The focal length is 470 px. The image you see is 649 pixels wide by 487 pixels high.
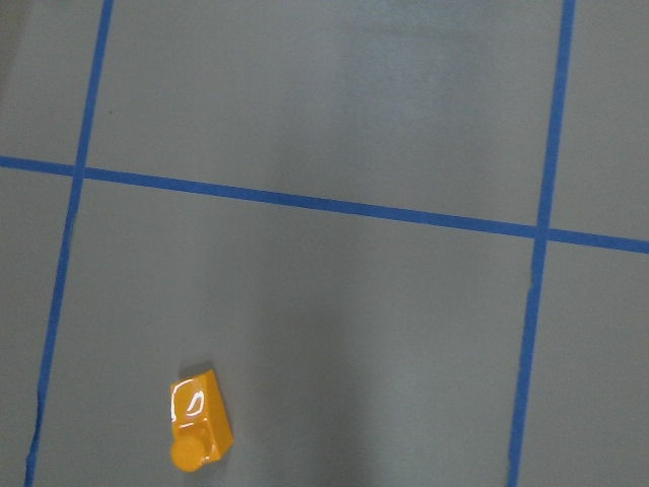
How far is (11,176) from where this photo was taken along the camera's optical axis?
423 millimetres

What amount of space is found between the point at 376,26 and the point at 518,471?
383mm

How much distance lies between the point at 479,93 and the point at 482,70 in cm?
2.0

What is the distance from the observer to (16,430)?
41.1cm

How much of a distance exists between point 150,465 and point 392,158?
0.332m

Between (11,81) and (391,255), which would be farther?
(11,81)

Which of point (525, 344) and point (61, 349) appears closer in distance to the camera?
point (525, 344)

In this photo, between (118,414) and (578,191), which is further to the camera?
(118,414)

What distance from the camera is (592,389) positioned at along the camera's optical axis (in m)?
0.370

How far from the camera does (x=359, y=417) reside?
1.264ft

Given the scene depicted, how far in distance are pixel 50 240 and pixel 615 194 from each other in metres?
0.480

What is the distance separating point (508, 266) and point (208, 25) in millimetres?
330

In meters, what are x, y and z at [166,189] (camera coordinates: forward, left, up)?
(0.410, 0.139, 0.046)

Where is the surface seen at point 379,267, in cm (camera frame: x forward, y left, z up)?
(38.9, -4.5, -2.1)

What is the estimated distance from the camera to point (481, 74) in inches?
15.33

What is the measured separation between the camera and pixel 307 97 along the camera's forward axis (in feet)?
1.318

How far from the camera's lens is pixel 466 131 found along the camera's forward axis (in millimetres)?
388

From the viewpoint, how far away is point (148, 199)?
1.347ft

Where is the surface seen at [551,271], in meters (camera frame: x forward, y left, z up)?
(0.377, -0.181, -0.024)

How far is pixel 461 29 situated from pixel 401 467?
14.35 inches

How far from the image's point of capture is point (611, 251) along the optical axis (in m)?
0.373
